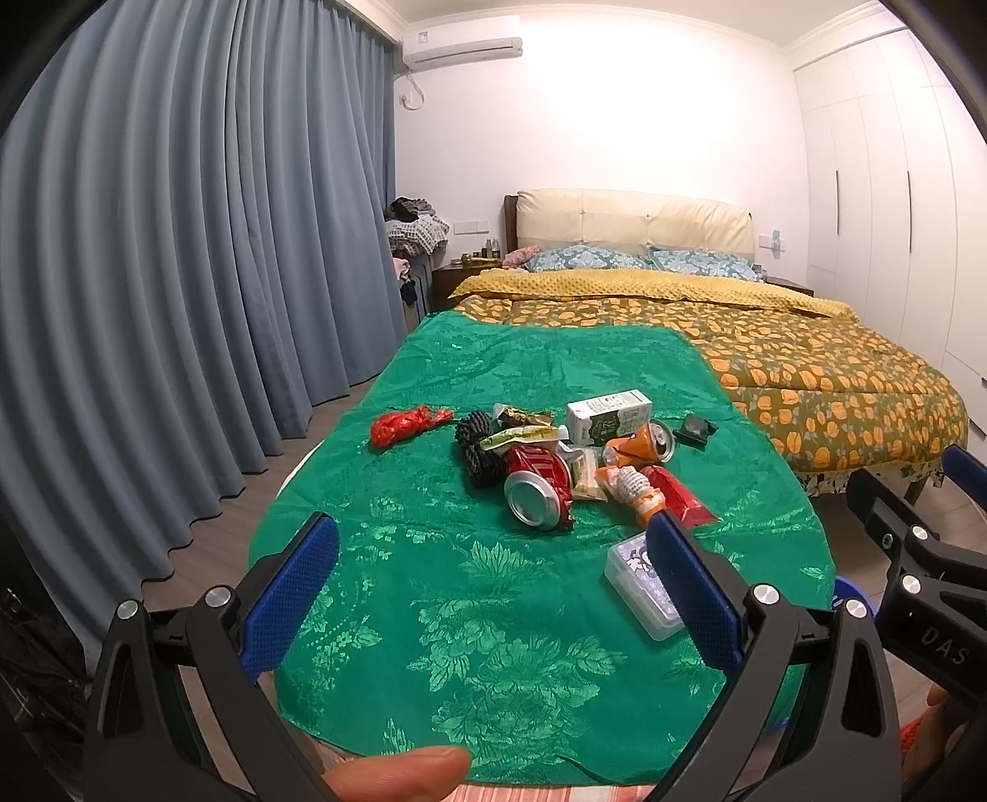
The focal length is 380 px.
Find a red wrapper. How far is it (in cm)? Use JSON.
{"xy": [683, 505], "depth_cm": 31.3}
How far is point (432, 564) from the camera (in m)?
0.328
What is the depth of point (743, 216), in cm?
189.8
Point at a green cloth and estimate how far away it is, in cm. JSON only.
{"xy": [461, 625], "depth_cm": 27.0}
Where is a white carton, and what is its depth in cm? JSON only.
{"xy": [594, 421], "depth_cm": 47.1}
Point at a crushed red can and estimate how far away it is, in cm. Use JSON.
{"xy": [540, 483], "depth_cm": 34.4}
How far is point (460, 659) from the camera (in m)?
0.241
